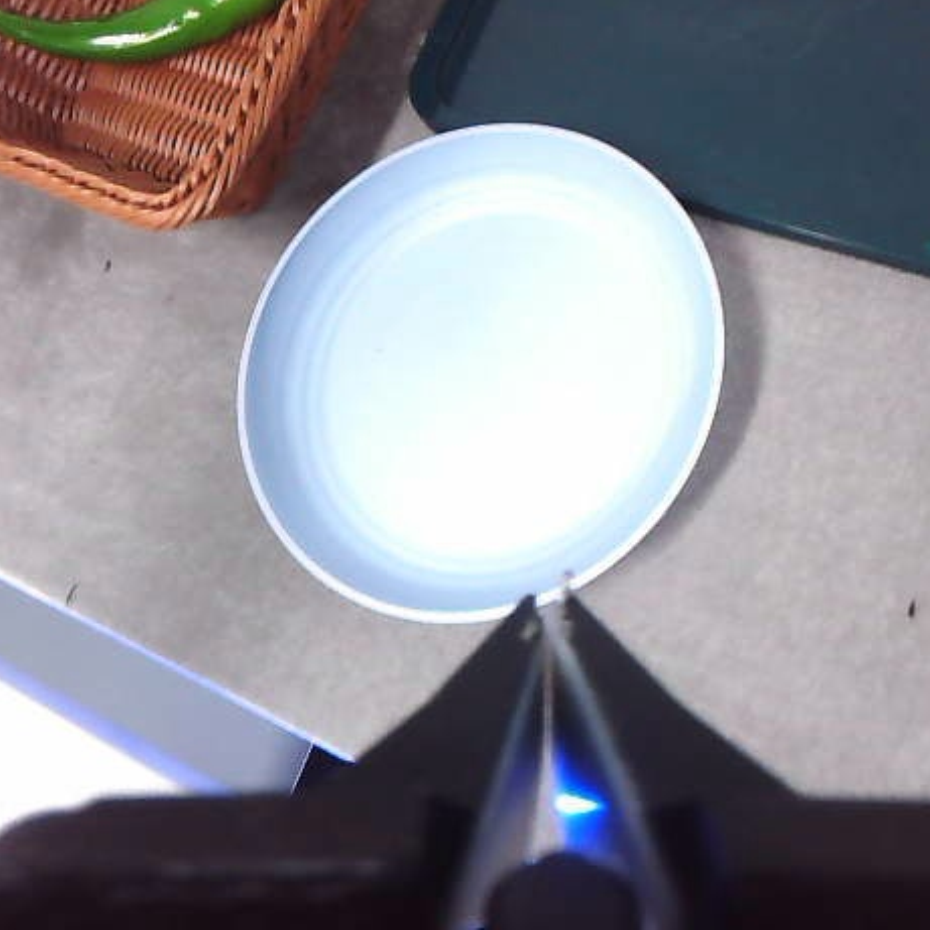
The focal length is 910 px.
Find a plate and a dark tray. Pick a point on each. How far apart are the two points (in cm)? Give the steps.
Plate: pixel (481, 384), depth ≈ 37.2 cm
Dark tray: pixel (884, 111), depth ≈ 34.7 cm
Offset across the image ≈ 18.5 cm
Depth offset = 37.2 - 34.7 = 2.5 cm
Total distance = √(offset across the image² + depth offset²) = √(18.5² + 2.5²) = 18.7 cm
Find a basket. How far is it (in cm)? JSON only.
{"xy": [172, 142], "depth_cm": 44.1}
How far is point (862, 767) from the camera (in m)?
0.298
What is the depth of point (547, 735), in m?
0.124
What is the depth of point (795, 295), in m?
0.343
